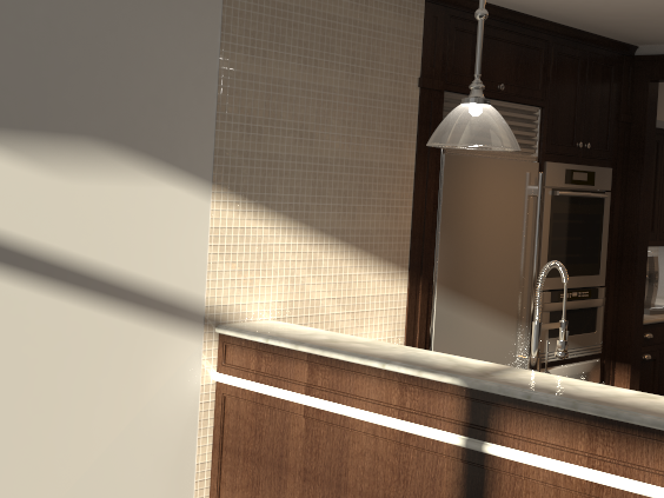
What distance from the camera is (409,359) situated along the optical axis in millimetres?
3482

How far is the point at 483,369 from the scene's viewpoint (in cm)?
340

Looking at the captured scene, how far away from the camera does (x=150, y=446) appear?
3790mm

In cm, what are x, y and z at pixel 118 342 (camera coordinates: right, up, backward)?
(-75, -33, -364)

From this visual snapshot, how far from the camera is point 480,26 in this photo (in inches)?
138

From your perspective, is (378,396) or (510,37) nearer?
(378,396)

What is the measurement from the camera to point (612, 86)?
6194 millimetres

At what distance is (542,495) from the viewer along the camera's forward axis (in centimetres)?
309

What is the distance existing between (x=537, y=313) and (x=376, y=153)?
131cm

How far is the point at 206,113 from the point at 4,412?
1295 mm

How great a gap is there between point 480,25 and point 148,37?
45.4 inches

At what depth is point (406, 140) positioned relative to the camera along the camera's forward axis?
15.6 ft

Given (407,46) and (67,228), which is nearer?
(67,228)

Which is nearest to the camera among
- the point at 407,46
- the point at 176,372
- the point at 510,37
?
the point at 176,372

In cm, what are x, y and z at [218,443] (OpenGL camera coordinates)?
(-44, -74, -399)

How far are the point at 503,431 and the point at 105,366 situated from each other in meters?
1.37

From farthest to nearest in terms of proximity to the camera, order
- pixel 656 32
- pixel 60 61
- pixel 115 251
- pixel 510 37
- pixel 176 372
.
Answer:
pixel 656 32 > pixel 510 37 > pixel 176 372 > pixel 115 251 > pixel 60 61

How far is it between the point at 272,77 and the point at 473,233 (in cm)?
160

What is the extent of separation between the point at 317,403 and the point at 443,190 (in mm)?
1697

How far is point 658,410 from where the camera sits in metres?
2.93

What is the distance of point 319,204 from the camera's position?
435 cm

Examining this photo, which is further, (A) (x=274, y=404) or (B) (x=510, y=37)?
(B) (x=510, y=37)

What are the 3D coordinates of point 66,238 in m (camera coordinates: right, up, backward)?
(-0.89, 0.04, -3.43)
